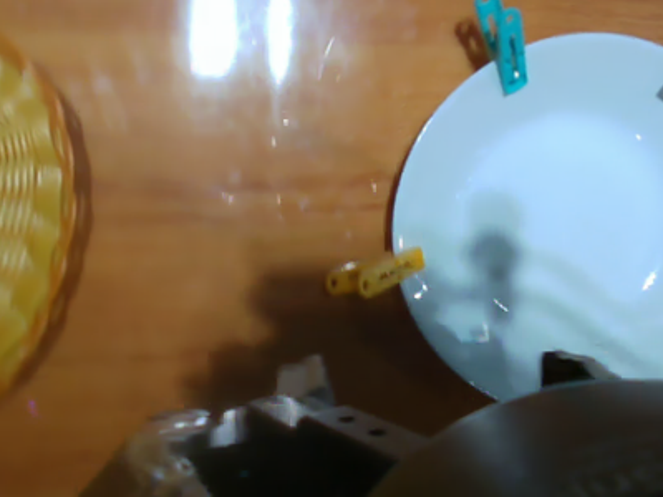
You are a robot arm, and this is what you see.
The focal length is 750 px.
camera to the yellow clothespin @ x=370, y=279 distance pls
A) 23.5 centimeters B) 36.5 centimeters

B

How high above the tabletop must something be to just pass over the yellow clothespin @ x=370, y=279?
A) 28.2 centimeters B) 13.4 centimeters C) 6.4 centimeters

C

